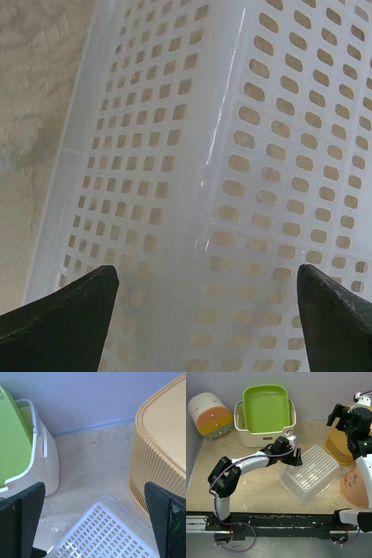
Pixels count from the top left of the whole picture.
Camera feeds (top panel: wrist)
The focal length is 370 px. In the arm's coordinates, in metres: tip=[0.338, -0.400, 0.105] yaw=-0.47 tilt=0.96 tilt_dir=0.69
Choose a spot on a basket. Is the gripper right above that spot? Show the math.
Basket: pixel (305, 147)
Going straight down, the gripper lands at: (208, 271)
Error right in the image ≈ 0.036 m
Error up in the image ≈ 0.050 m
Image right, in the arm's axes = (cos(yaw), sin(yaw)) = (cos(-0.47), sin(-0.47)) = (0.892, -0.453)
Image up, in the arm's axes = (-sin(yaw), cos(yaw)) = (0.453, 0.892)
Move = error right × image right + error up × image up = 0.036 × (0.892, -0.453) + 0.050 × (0.453, 0.892) = (0.055, 0.028) m
Goal = tip + move = (0.338, -0.400) + (0.055, 0.028) = (0.393, -0.372) m
Length of the move = √(0.055² + 0.028²) = 0.062 m
Lined up (within 0.02 m)? 0.062 ≥ 0.02, so no
